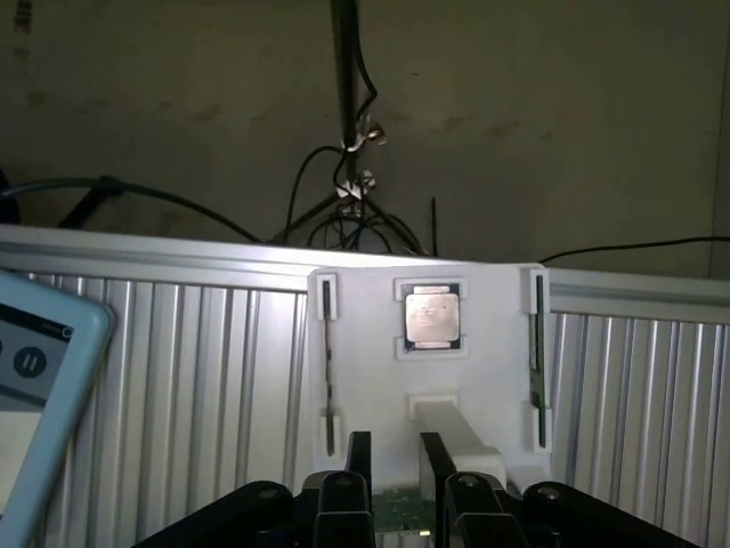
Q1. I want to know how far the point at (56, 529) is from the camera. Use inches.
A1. Its depth is about 14.3 in.

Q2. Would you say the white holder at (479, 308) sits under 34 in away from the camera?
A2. yes

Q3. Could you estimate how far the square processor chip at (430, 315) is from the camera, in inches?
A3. About 13.8 in from the camera.

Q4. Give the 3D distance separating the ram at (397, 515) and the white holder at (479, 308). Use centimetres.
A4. It comes to 16.5 cm.

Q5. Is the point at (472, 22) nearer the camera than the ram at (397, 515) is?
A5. no

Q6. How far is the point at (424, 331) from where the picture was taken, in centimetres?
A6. It's about 35.1 cm away.

